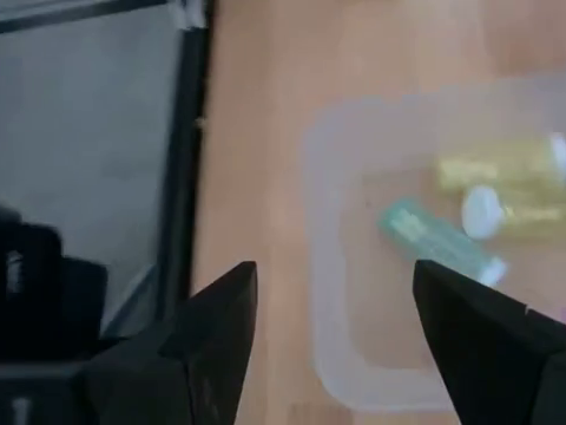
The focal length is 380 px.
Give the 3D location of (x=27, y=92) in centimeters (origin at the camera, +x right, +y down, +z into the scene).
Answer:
(-73.8, -34.7, 114.3)

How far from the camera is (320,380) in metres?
0.201

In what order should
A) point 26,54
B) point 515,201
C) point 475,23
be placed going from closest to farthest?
point 515,201, point 475,23, point 26,54

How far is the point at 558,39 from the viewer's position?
0.220 meters

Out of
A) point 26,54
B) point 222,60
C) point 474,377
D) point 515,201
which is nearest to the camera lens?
point 474,377

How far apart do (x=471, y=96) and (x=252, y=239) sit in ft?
0.521

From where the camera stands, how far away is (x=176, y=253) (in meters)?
0.241

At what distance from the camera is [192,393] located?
0.193 ft

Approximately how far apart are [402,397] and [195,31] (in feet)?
0.926

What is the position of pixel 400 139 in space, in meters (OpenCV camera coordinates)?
(0.072, -0.044, 0.228)

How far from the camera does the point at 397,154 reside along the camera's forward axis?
8.87 inches

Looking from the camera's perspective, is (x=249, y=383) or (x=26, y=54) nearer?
(x=249, y=383)

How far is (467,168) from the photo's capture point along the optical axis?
0.201 metres

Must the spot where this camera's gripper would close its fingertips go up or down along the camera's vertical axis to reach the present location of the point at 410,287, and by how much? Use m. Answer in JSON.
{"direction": "down", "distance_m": 0.022}

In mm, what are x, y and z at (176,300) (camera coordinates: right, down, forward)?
(-64, 53, 234)

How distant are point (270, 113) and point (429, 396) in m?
0.191

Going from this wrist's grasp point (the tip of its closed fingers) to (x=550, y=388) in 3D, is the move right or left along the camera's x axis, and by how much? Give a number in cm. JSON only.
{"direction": "right", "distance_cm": 2.3}

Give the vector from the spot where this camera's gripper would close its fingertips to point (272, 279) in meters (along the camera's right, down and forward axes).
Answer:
(-0.023, 0.021, 0.115)

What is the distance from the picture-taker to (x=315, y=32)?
10.49 inches

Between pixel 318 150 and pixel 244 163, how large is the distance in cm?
4.9

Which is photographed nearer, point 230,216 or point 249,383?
point 249,383

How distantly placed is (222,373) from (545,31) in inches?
10.67

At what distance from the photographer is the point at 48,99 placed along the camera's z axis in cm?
110.5

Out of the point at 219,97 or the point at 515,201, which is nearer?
the point at 515,201

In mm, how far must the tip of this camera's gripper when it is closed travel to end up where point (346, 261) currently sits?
109

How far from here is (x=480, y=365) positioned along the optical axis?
72mm

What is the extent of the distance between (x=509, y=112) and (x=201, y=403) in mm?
230
